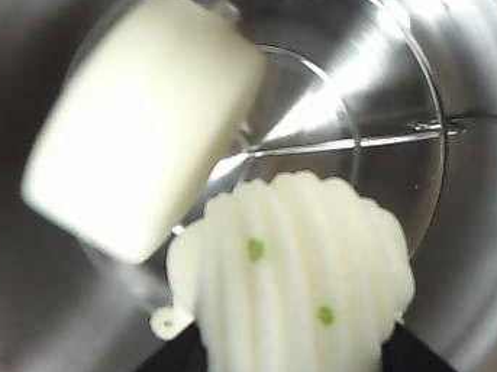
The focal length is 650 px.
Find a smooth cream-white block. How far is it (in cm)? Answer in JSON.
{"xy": [151, 107], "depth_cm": 14.1}
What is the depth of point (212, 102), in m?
0.145
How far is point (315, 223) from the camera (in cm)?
11.3
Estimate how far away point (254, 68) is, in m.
0.152
